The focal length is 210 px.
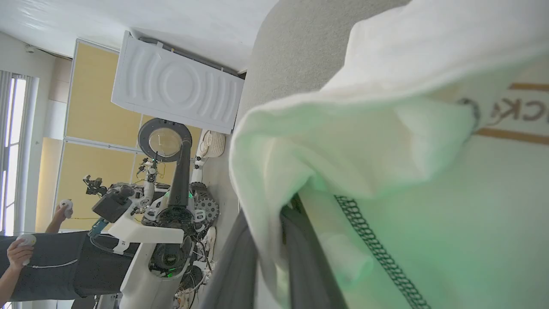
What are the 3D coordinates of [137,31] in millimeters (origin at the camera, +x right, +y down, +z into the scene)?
(-841, -756, 1269)

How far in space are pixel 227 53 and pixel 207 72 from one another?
0.824 feet

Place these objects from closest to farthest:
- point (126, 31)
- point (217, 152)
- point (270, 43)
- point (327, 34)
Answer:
point (327, 34), point (270, 43), point (126, 31), point (217, 152)

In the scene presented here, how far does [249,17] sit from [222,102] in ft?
2.491

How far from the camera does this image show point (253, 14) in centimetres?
80.2

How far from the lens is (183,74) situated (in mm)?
1398

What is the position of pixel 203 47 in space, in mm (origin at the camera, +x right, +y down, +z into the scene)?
(-422, -647, 1271)

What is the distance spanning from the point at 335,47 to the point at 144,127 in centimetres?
181.0

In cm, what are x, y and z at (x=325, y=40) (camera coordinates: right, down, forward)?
(6.6, -14.5, 26.8)

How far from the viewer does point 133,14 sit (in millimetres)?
1039

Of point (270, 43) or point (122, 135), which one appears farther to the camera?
point (122, 135)

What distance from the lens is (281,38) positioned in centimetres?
40.4

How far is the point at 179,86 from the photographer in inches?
55.06

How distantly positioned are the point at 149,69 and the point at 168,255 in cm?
139.8

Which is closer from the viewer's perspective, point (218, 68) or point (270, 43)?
point (270, 43)

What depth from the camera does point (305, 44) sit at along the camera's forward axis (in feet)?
1.025

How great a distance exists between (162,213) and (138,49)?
1.429m

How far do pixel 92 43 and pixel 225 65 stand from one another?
4.003ft

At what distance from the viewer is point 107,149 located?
5.938 ft

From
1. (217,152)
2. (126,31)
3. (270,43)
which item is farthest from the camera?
(217,152)

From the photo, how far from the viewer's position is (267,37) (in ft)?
1.571

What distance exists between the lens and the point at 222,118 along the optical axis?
153.7cm

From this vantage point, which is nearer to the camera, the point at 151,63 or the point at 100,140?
the point at 151,63
